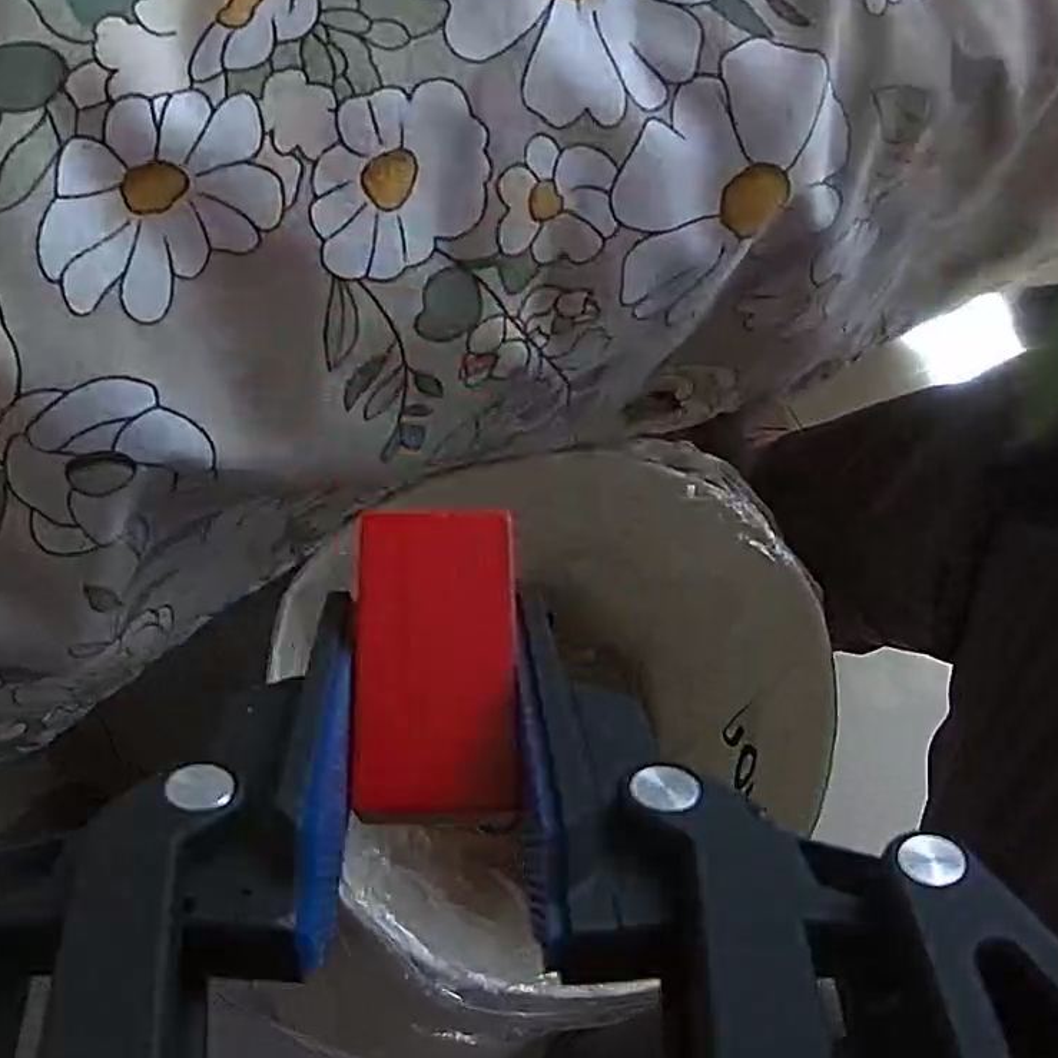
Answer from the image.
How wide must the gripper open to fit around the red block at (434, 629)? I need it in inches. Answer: 0.8 inches
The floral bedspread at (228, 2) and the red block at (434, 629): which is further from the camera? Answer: the floral bedspread
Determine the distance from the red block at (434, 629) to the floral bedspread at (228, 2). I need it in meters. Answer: 0.136 meters
